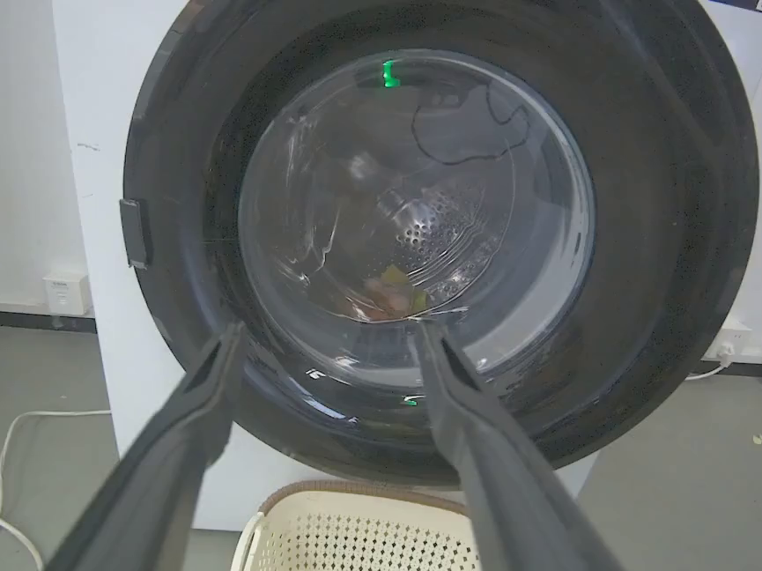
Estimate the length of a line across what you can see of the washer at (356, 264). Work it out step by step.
True span ≈ 56.9 cm
Edge pixels: (89, 264), (744, 264)
Span in pixels = 744 − 89 = 655 px
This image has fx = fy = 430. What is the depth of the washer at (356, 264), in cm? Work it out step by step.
Depth = focal length × true span ÷ span in pixels = 430 × 56.9 ÷ 655 = 37.4 cm
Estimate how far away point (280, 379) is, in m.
0.453
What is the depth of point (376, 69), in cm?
35.2
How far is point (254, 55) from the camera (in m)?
0.331
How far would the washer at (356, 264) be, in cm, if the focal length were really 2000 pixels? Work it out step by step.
Depth = focal length × true span ÷ span in pixels = 2000 × 56.9 ÷ 655 = 173.7 cm
